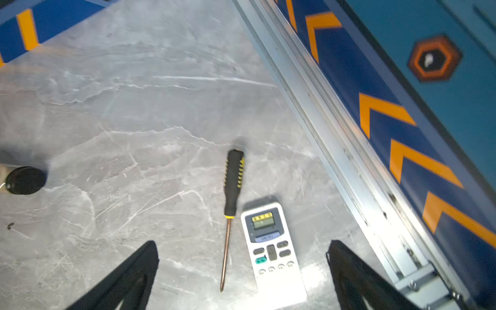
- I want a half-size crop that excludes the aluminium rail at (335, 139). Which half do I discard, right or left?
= right
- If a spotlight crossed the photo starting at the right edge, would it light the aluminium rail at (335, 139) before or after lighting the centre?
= before
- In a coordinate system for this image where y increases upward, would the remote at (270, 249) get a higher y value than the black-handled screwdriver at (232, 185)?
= no
